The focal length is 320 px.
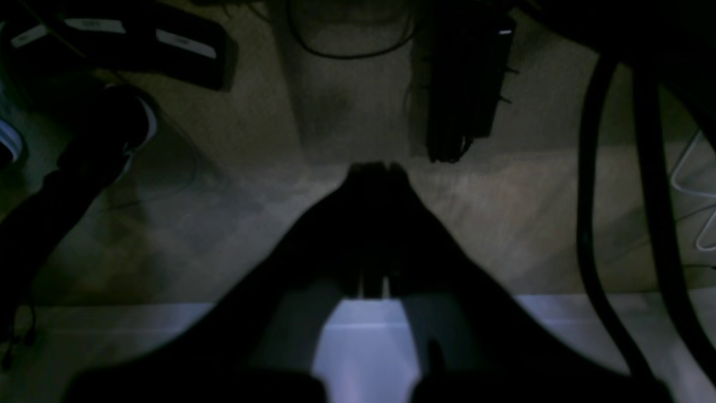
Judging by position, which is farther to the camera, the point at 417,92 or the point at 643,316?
the point at 643,316

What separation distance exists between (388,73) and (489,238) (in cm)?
60.1

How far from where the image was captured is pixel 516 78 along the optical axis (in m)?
0.641

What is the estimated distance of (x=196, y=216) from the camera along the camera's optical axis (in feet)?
2.913

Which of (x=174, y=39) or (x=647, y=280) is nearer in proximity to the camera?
(x=174, y=39)

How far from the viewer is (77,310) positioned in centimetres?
119.8

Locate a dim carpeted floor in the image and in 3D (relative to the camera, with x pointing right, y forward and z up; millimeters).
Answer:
(516,188), at (421, 834, 34)

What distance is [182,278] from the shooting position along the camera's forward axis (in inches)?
42.54

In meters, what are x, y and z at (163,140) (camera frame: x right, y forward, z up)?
(-0.438, 0.732, 0.138)

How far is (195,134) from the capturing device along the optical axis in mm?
719

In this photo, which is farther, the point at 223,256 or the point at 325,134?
the point at 223,256

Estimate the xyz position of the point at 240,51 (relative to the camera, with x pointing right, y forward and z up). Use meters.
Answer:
(-0.217, 0.597, 0.276)

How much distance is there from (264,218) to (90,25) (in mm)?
525

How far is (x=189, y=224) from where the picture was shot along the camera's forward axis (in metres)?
0.910

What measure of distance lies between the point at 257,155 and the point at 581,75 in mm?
721

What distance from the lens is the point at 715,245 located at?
0.970m

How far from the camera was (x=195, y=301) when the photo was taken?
46.26 inches

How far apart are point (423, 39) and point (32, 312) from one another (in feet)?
5.374
